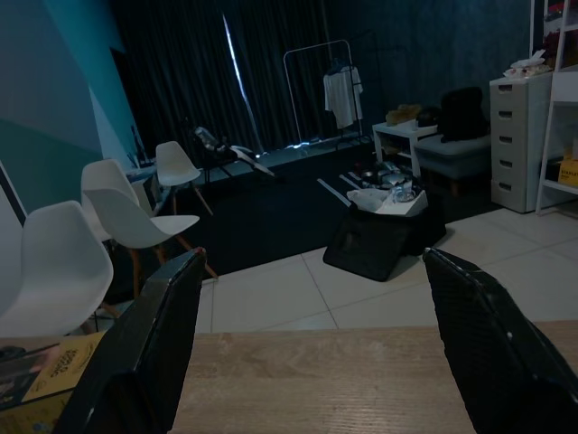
What is the depth value of the spot at (344, 396)? Reply in plain English.

It's about 32.4 cm away.

What is the depth value of the spot at (466, 322)? Reply in plain English.

It's about 8.4 cm away.

What is the depth value of the spot at (322, 395)? Reply in plain English.

It's about 32.9 cm away.

What is the depth value of the spot at (131, 314)? Reply in plain English.

It's about 7.8 cm away.

What is the depth value of the spot at (326, 338)? Reply in plain English.

It's about 40.0 cm away.

What is the depth value of the spot at (495, 351)? Reply in plain English.

It's about 7.3 cm away.

